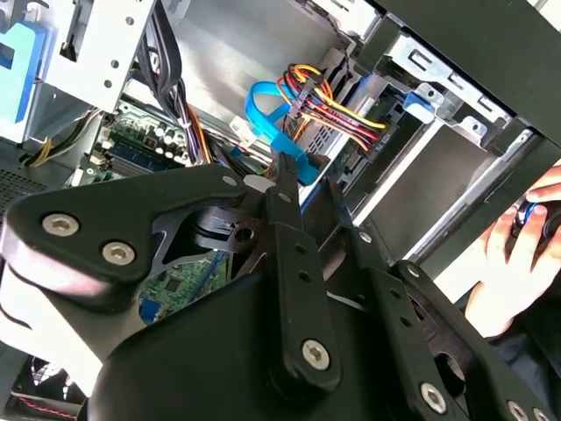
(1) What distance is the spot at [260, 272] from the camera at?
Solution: Its depth is about 0.090 m.
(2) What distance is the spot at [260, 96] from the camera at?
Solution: Its depth is about 0.329 m.
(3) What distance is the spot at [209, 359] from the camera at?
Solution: Its depth is about 0.063 m.
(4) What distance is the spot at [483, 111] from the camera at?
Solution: Its depth is about 0.177 m.
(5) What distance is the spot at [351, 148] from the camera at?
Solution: Its depth is about 0.207 m.
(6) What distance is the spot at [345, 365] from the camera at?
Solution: Its depth is about 0.074 m.
